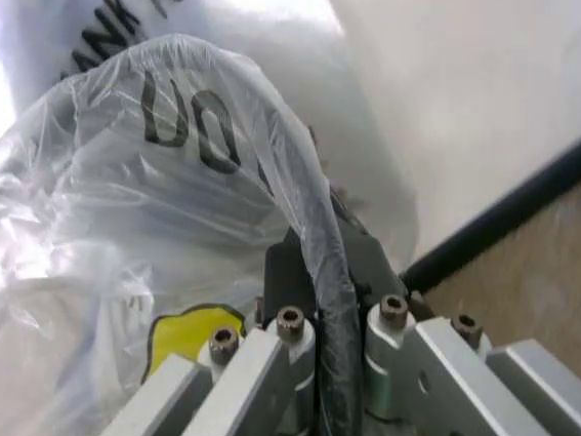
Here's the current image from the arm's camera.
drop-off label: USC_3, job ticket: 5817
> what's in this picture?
A metal gripper is pinching a bunched strip of a clear plastic bag with black lettering, with a pale shiny surface behind it.
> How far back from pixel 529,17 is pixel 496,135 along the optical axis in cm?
5.9 centimeters
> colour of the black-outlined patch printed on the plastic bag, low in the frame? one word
Yellow
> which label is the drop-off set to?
The drop-off label is USC_3.
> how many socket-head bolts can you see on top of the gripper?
There are four bolts visible.
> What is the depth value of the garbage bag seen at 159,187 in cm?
15.9 centimeters
